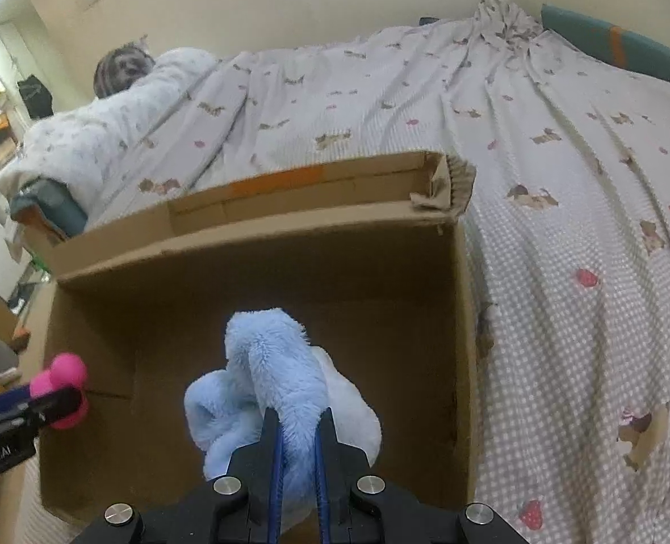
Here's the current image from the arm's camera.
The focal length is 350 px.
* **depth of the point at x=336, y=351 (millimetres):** 246
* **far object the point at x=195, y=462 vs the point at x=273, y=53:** point at x=273, y=53
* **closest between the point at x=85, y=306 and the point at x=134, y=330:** point at x=85, y=306
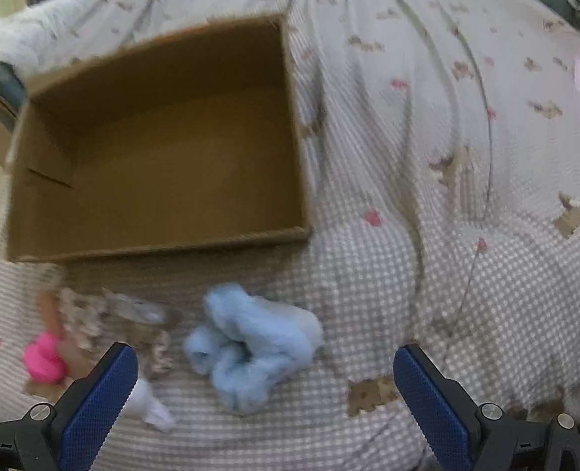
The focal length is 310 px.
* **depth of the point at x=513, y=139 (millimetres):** 294
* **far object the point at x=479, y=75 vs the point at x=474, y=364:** point at x=479, y=75
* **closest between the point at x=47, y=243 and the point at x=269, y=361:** point at x=269, y=361
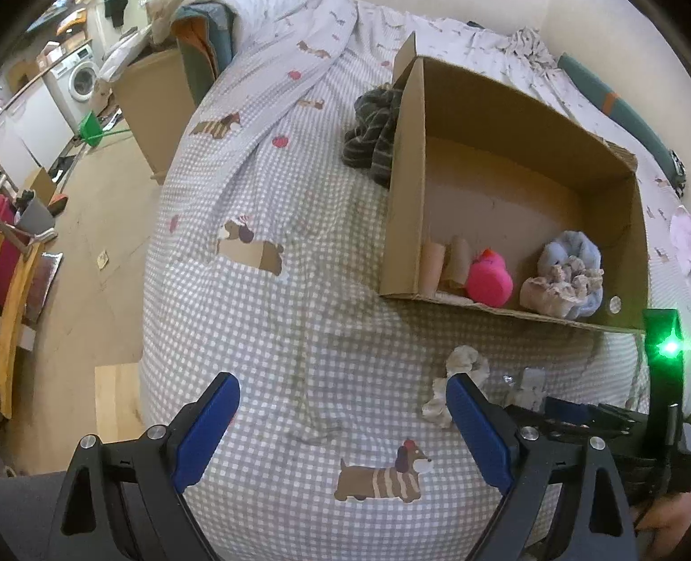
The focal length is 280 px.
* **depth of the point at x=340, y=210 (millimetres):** 258
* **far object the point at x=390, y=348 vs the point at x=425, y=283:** point at x=425, y=283
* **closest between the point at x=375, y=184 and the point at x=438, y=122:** point at x=438, y=122
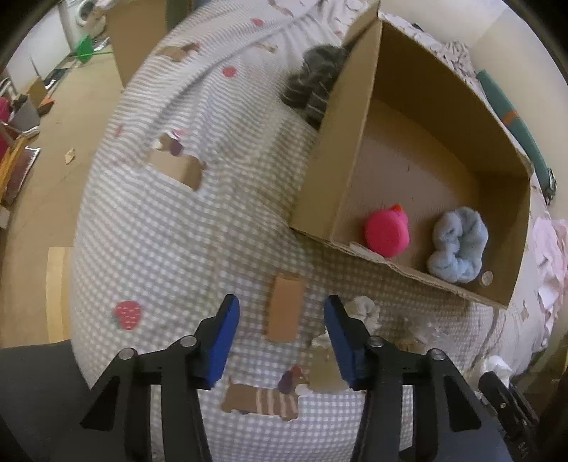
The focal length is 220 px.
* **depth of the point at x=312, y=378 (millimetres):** 156
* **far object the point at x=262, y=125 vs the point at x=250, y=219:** point at x=262, y=125
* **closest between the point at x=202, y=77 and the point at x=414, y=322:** point at x=414, y=322
